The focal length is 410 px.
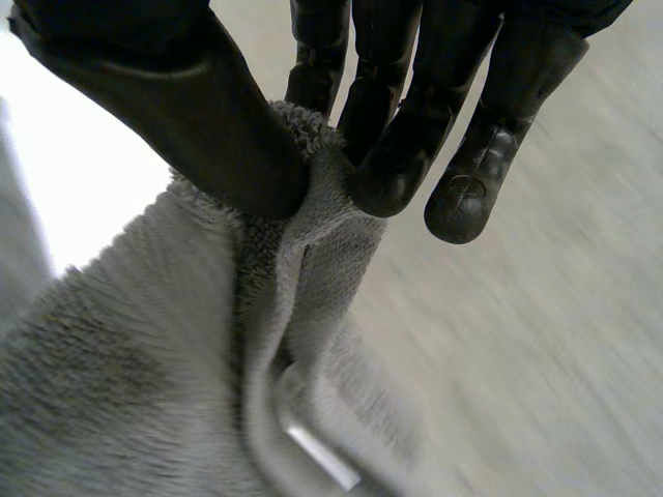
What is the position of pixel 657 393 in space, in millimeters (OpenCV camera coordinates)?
(337, 153, 414)

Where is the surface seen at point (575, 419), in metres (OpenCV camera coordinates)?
(0.249, 0.176, 0.407)

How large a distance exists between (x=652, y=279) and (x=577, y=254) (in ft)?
0.28

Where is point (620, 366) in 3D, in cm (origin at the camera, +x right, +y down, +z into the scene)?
(30.2, 12.5, 41.7)

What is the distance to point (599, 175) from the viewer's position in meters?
0.45

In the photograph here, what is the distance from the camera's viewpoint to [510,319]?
0.42 metres

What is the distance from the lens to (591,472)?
398mm

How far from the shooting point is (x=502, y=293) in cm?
42.7

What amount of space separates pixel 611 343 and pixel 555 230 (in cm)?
12.9

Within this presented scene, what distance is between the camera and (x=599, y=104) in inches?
18.24

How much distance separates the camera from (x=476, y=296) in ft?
1.40

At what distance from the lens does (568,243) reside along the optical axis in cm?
43.8

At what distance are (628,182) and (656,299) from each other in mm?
131

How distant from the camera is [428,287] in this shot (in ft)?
1.40

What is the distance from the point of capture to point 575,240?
43.9 centimetres

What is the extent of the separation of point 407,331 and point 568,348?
0.17 metres

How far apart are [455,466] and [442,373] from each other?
88 mm

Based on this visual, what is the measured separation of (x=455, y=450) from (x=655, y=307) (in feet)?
0.87
